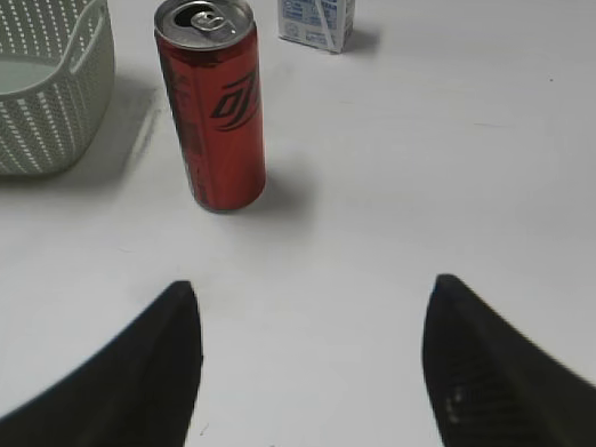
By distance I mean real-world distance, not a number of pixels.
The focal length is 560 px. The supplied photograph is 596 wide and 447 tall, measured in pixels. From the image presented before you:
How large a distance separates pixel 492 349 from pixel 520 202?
1.020 ft

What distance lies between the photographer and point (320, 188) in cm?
39.2

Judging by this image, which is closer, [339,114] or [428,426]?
[428,426]

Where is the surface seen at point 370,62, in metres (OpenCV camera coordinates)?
(0.063, -0.139, 0.478)

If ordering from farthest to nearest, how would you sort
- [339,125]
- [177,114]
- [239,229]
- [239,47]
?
[339,125]
[239,229]
[177,114]
[239,47]

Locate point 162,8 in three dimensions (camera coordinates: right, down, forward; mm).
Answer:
(-71, -113, 297)

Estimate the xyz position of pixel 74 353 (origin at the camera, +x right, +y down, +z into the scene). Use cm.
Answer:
(-12.5, 7.3, 32.4)

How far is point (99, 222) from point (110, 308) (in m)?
0.069

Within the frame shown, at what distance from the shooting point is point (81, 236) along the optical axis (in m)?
0.374

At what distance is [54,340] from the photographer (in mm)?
329

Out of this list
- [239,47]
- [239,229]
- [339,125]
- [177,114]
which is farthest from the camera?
[339,125]

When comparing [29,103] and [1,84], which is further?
[1,84]

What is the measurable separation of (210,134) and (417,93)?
0.657 ft

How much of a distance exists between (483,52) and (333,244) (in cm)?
24.1

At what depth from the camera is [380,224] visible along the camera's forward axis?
1.212ft

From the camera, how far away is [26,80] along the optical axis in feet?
1.476

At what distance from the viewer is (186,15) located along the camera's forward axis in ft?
0.964

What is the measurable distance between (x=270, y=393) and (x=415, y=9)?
386 mm

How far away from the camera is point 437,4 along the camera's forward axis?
52.7 cm

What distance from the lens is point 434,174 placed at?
0.394 m

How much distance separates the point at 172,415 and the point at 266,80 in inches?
15.75

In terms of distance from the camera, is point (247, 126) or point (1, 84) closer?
point (247, 126)

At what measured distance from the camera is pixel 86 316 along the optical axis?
0.338 metres
